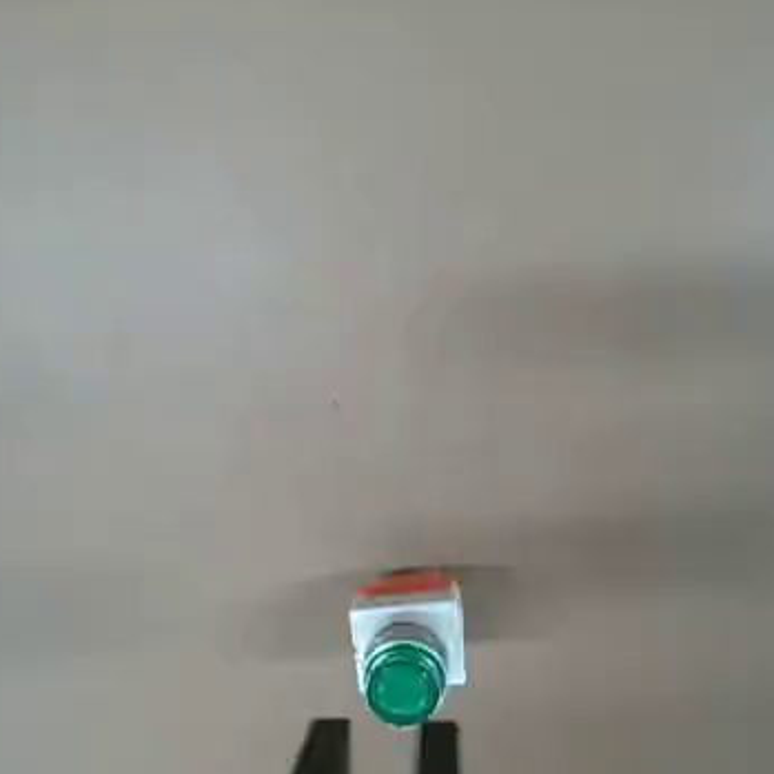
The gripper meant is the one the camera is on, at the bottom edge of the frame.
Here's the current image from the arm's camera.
In a straight line, how far is the green button switch seen at (406, 648) from the fingertips?
Answer: 109 millimetres.
